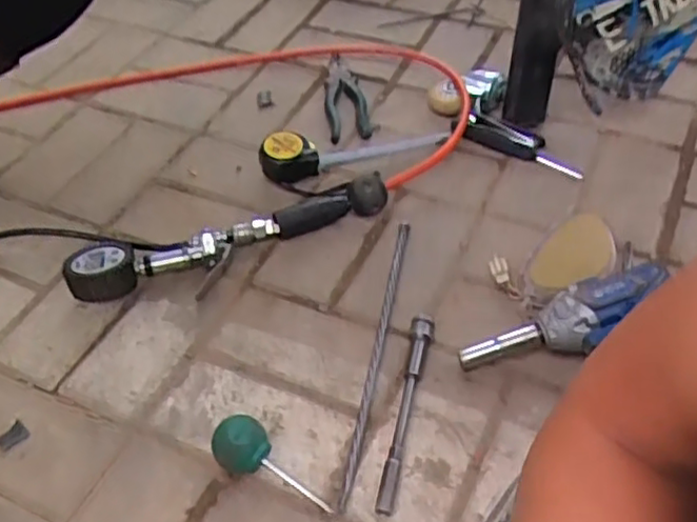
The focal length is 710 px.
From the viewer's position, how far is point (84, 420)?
0.671m

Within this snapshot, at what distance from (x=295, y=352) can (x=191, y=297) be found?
0.454ft

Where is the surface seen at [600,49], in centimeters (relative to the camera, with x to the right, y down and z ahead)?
(30.5, -25.6, 86.3)

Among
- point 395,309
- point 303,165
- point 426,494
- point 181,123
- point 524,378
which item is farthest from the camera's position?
point 181,123

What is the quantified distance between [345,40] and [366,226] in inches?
14.59

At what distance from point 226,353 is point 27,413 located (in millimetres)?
193

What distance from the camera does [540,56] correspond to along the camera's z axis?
2.892 ft

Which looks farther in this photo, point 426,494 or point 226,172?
point 226,172

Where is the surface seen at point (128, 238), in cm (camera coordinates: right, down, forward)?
(-25.6, -2.6, 83.1)

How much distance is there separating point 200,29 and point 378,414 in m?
0.730

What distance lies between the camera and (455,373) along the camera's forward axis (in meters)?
0.684

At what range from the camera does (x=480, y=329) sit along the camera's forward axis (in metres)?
0.706

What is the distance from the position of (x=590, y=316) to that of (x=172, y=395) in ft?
1.299

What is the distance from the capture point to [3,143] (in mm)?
963

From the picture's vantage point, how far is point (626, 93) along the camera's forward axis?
86.9cm

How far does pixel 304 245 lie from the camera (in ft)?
2.611

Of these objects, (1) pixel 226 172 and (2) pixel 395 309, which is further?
(1) pixel 226 172

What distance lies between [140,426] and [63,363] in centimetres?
11.7

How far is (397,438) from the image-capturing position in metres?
0.631

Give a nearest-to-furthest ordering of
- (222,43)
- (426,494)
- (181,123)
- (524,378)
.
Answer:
(426,494) < (524,378) < (181,123) < (222,43)

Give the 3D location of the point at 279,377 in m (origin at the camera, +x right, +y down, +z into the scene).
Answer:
(-0.067, 0.112, 0.687)

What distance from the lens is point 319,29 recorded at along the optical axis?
110.3 cm

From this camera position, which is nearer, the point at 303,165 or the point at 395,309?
the point at 395,309
